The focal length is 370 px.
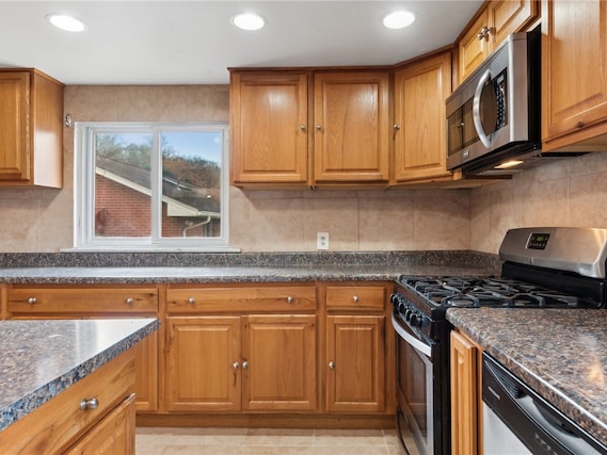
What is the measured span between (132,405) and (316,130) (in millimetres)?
1709

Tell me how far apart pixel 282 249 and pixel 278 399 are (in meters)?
0.96

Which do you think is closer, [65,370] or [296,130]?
[65,370]

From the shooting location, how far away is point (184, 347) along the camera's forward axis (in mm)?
2059

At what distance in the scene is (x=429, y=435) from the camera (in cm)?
135

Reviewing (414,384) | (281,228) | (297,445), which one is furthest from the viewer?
(281,228)

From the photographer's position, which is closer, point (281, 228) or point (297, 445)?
point (297, 445)

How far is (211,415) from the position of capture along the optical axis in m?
2.13

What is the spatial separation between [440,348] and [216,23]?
1.76 m

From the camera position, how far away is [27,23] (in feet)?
6.17

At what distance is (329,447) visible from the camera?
1943mm

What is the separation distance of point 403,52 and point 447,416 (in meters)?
1.83

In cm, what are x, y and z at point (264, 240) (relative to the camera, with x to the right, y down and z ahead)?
(-27, 9, 263)

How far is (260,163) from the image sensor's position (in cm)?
227

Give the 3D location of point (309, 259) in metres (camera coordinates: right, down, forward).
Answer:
(0.05, 0.22, 2.55)

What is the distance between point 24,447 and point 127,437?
0.39m

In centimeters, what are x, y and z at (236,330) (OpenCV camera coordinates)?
(-36, 56, 205)

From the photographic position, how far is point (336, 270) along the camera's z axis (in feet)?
7.46

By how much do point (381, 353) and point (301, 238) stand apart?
3.14 feet

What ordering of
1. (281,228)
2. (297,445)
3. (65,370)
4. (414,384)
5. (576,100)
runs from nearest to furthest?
1. (65,370)
2. (576,100)
3. (414,384)
4. (297,445)
5. (281,228)

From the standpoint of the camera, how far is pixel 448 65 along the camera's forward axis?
1997 millimetres

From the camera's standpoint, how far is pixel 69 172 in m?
2.72

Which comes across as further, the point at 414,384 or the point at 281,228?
the point at 281,228
